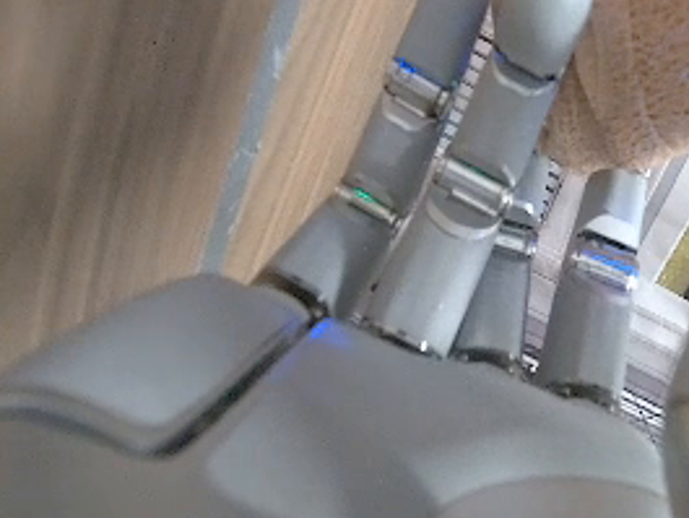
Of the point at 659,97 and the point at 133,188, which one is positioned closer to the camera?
the point at 659,97

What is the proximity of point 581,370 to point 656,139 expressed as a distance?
48 mm

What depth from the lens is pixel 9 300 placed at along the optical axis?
23.3 cm

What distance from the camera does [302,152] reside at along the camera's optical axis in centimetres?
34.8

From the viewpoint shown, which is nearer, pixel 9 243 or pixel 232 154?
pixel 9 243

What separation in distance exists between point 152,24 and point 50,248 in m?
0.078

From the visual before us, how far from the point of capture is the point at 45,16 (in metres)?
0.183

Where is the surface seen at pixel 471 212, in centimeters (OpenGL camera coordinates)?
(2.4, 0.8, -10.5)

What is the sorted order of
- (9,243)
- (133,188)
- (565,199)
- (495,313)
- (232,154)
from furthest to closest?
(565,199), (232,154), (133,188), (9,243), (495,313)

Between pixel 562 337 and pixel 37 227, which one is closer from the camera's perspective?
pixel 562 337

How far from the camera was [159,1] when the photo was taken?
209 millimetres

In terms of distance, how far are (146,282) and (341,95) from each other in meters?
0.139

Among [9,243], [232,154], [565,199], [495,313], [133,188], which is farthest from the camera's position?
[565,199]

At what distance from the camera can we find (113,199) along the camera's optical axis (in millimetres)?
245

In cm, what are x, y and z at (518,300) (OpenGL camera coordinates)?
(3.8, -0.9, -12.3)

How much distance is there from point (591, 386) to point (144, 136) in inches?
7.30

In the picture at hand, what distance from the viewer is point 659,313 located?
0.499 metres

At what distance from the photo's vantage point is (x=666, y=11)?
9.6 centimetres

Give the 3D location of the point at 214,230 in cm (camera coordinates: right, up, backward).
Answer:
(-5.8, 1.4, -31.4)

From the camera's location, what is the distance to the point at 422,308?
0.339ft

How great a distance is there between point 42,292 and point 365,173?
16.7 cm

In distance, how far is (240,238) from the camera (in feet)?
1.121

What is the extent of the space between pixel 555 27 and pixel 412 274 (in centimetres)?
4.7
